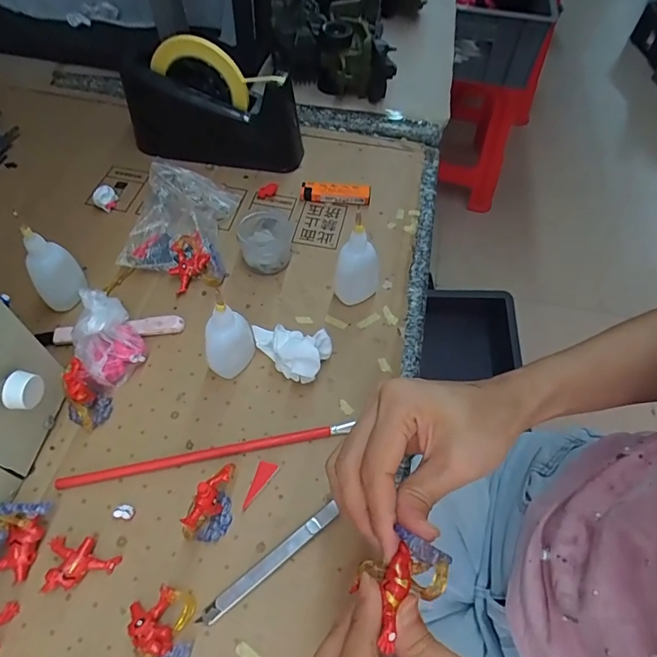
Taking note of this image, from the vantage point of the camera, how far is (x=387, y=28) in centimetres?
78.1

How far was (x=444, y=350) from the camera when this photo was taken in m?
1.221

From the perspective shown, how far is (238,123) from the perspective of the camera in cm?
54.1

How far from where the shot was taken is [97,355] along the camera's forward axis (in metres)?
0.386

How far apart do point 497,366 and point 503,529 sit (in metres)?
0.861

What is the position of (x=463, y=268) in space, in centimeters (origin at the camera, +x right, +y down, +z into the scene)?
(48.6, -21.4, 165.0)

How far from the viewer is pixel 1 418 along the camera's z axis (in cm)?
32.3

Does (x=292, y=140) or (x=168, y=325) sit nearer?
(x=168, y=325)

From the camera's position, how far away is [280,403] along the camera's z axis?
0.397m

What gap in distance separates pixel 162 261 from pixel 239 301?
0.091 m

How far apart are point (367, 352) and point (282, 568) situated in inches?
7.55

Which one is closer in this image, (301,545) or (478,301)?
(301,545)

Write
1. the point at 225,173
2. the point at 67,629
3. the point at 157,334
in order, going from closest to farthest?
1. the point at 67,629
2. the point at 157,334
3. the point at 225,173

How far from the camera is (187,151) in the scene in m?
0.582

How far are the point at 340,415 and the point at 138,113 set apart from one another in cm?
44.7

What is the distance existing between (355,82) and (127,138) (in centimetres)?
32.2

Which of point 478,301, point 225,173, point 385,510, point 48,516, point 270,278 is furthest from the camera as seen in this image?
point 478,301

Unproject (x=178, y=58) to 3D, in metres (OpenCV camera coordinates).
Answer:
(-0.172, -0.309, 0.525)

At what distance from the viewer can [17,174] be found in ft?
1.848

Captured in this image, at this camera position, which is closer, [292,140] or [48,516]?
[48,516]

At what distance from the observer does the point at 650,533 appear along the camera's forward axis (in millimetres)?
257

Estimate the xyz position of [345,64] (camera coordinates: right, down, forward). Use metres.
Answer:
(0.023, -0.365, 0.633)

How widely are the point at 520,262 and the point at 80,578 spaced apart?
64.14 inches
